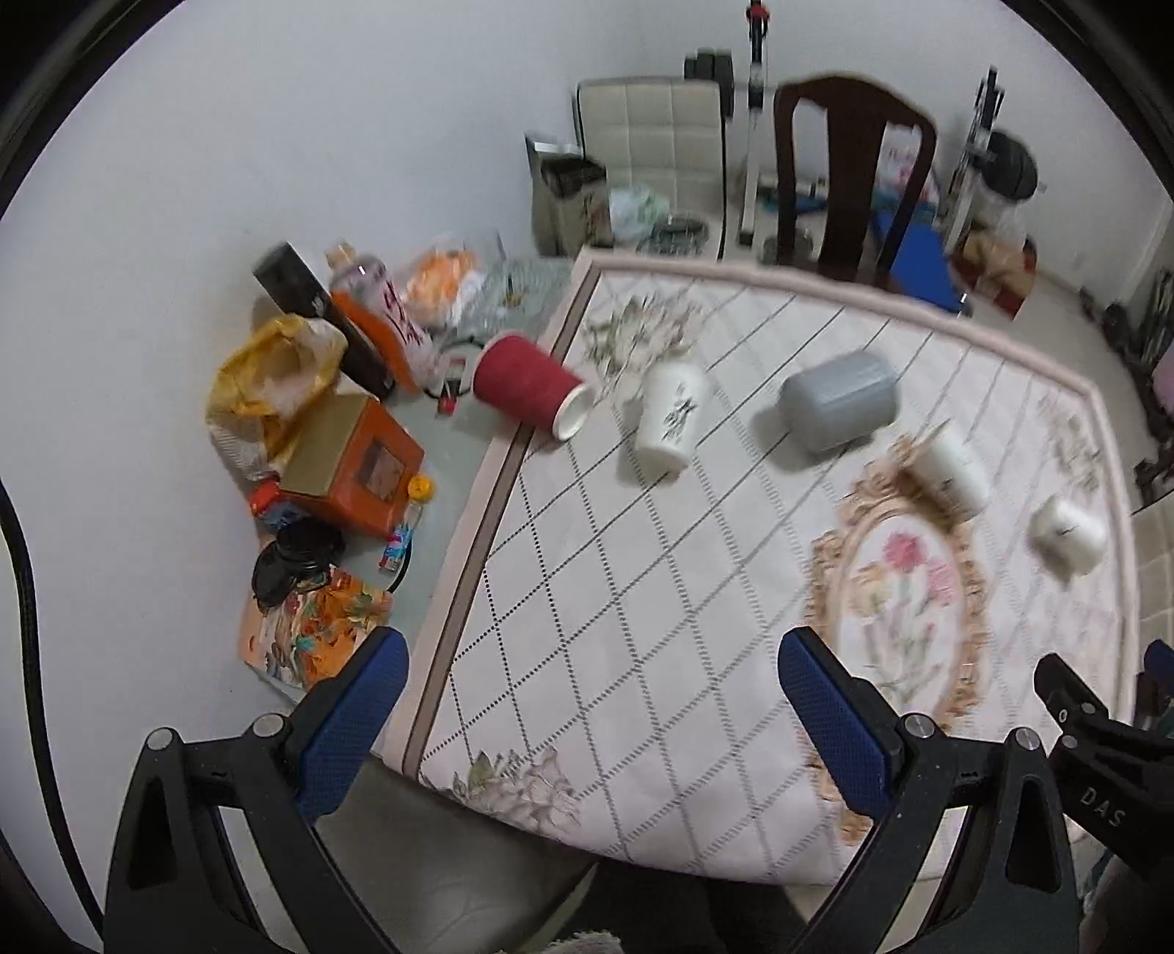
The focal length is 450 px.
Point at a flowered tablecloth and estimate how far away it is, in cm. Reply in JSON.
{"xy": [661, 624], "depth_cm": 37.9}
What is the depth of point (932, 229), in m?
1.199
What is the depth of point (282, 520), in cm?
43.9
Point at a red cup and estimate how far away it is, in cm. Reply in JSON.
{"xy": [525, 386], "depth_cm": 42.9}
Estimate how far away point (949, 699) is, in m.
0.293
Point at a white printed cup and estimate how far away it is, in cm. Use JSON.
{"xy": [672, 419], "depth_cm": 39.6}
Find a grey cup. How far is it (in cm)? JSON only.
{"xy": [841, 401], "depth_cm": 35.7}
